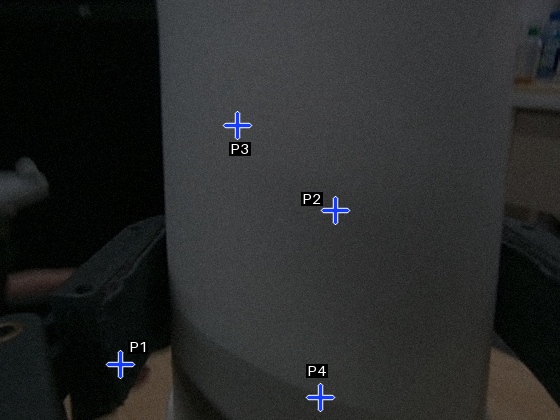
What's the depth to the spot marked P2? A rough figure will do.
Roughly 2 inches
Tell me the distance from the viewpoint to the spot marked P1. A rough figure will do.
Roughly 3 inches
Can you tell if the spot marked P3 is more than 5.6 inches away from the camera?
No
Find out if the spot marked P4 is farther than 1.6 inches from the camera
Yes
